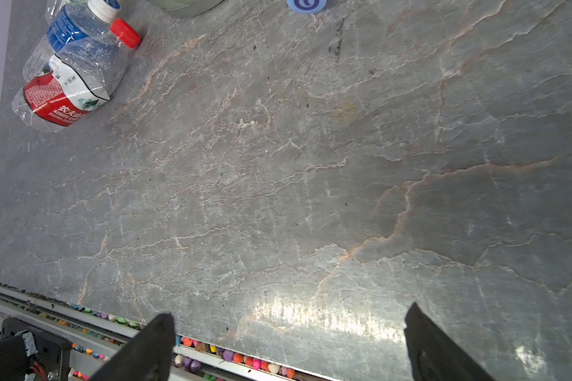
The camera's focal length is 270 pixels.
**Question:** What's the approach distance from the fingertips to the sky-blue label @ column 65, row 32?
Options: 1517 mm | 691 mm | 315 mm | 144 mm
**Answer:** 315 mm

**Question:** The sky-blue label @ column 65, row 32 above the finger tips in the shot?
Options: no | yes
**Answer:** yes

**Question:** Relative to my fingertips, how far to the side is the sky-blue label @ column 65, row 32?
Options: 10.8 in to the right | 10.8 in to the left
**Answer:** 10.8 in to the left

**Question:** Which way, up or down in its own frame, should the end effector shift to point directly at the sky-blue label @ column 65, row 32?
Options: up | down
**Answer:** up

